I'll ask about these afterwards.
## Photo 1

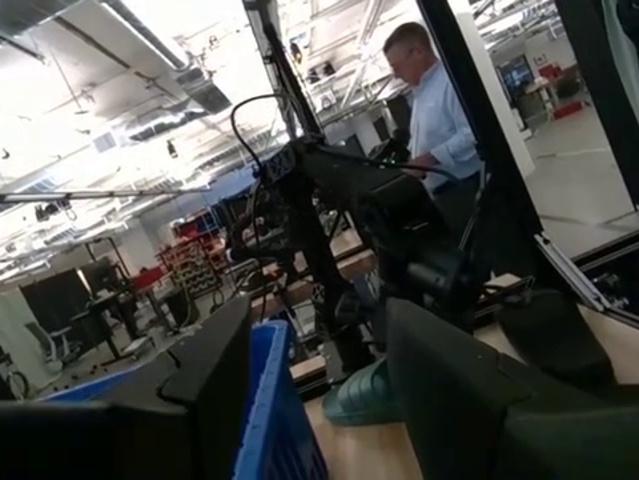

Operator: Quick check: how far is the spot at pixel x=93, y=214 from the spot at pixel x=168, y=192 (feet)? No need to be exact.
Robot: Looks like 3 ft.
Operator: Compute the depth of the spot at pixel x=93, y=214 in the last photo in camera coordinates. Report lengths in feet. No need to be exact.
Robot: Maybe 18 ft.
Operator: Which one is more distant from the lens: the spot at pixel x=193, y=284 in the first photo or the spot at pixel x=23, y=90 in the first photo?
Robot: Looks like the spot at pixel x=193, y=284 in the first photo.
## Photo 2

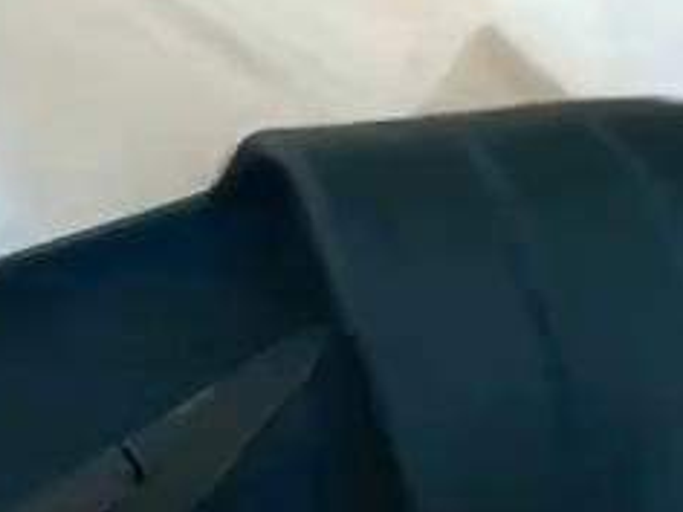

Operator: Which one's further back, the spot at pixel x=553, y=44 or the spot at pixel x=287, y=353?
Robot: That would be the spot at pixel x=553, y=44.
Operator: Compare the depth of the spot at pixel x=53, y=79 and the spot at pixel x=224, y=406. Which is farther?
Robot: The farther one is the spot at pixel x=53, y=79.
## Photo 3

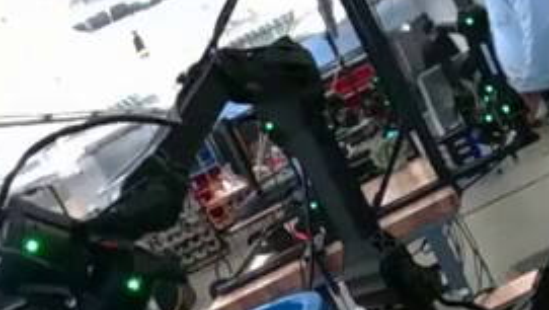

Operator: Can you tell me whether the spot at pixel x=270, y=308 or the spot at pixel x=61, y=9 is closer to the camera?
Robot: Pretty sure it's the spot at pixel x=270, y=308.
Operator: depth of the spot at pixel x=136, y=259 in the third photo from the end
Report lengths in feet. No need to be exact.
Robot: Approximately 18 ft.
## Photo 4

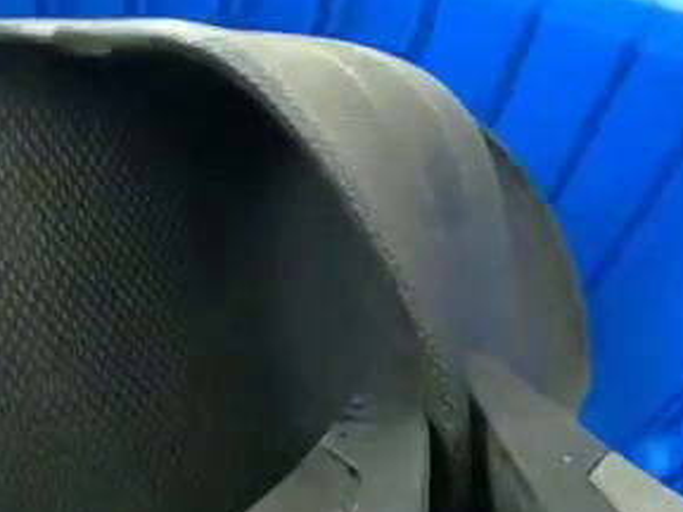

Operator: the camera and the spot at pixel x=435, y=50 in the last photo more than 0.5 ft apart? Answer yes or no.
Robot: Yes
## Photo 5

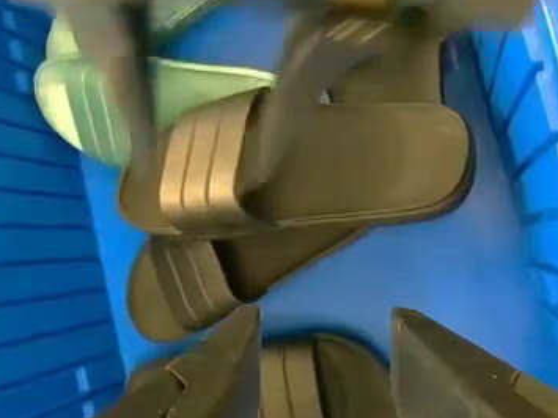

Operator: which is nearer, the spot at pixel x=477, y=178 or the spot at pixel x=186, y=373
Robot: The spot at pixel x=186, y=373, it seems.
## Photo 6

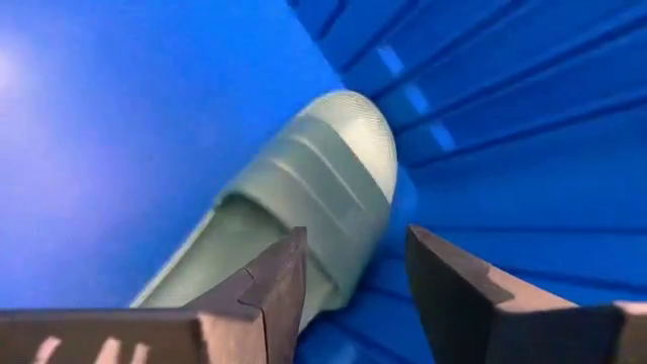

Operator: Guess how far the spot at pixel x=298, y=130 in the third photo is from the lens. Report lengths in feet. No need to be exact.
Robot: The depth is 2 ft.
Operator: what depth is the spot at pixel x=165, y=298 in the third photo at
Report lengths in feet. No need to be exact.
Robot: Estimated at 2 ft.
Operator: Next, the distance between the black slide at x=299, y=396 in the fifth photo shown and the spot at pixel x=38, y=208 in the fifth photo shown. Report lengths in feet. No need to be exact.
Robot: Around 1 ft.
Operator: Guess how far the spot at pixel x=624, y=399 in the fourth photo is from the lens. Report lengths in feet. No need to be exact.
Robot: 1 ft, roughly.
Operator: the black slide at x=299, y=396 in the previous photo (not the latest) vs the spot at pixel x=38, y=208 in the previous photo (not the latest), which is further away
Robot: Farther: the spot at pixel x=38, y=208 in the previous photo (not the latest)
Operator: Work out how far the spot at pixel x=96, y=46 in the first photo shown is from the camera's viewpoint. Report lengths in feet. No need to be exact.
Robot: That's 12 ft.
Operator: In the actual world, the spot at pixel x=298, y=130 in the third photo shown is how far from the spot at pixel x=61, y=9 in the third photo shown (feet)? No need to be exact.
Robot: ~16 ft
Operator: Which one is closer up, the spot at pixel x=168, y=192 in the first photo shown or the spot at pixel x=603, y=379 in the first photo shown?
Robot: The spot at pixel x=603, y=379 in the first photo shown sits closer.
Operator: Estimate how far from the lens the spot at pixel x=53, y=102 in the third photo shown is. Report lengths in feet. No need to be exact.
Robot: It's about 17 ft away.
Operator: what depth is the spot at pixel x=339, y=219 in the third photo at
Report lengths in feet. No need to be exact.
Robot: I'd estimate 2 ft.
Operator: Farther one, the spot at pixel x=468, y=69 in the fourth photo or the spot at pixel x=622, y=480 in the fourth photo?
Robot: The spot at pixel x=468, y=69 in the fourth photo is farther.
